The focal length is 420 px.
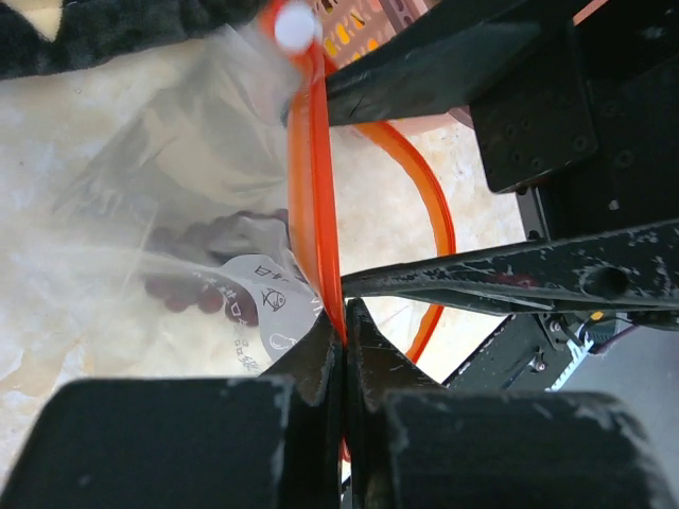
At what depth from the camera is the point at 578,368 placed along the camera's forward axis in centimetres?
55.2

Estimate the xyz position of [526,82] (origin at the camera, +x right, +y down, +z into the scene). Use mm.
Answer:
(61, -58, 139)

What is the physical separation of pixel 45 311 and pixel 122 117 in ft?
0.491

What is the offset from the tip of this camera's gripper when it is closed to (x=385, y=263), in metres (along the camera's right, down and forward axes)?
(0.040, -0.011, 0.265)

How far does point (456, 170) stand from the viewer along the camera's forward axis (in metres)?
0.457

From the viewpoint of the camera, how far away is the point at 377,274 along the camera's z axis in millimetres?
124

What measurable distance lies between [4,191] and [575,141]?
33.3 centimetres

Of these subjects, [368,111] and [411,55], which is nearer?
[411,55]

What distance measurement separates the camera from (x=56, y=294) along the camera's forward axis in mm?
287

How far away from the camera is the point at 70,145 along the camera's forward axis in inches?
11.47

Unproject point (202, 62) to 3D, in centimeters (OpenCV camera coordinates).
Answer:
(-11.5, -15.6, 33.2)

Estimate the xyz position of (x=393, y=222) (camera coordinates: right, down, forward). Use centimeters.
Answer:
(4.8, -3.3, 41.8)

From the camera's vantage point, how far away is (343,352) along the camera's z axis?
0.325ft

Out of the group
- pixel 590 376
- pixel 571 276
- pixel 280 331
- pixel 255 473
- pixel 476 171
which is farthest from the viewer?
pixel 590 376

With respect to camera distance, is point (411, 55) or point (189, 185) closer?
point (411, 55)

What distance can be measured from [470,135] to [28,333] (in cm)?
44.7

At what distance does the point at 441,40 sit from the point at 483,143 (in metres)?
0.058

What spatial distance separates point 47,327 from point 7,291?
3.4cm

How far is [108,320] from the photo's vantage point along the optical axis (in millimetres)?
302

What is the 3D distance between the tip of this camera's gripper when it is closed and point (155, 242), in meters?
0.224

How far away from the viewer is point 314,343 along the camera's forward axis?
0.333ft

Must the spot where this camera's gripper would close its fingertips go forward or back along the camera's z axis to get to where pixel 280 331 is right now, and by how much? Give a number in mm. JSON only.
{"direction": "forward", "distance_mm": 209}

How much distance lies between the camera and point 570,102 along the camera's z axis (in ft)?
0.412

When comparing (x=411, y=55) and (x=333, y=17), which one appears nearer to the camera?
(x=411, y=55)

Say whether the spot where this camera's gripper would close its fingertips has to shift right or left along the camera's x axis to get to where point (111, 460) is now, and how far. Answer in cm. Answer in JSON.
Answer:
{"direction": "left", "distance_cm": 1.8}

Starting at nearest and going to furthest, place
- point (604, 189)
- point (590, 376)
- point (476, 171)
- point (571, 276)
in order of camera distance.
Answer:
point (571, 276)
point (604, 189)
point (476, 171)
point (590, 376)
